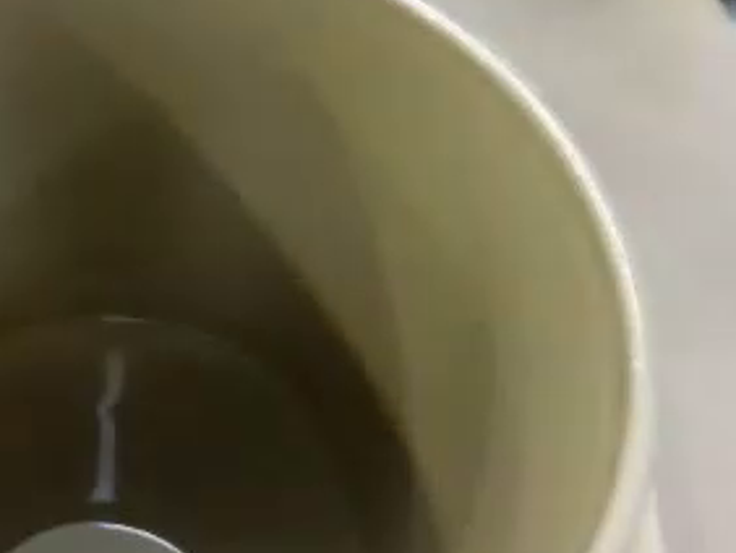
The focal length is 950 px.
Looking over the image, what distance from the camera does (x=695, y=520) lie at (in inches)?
12.33

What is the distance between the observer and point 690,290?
1.211 feet

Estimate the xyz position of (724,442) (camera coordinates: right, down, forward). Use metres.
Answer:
(0.133, 0.060, 0.332)

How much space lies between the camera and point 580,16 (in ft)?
1.496

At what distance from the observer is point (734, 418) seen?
33.9 cm

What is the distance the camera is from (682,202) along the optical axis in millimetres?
397

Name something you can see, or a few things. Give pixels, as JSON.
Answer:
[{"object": "tan tumbler", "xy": [123, 397]}]

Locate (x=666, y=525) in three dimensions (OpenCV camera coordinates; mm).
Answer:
(105, 84, 310)

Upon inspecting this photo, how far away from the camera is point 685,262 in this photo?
14.85 inches

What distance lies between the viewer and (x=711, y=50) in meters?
0.462

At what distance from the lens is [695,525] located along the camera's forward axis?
1.023ft
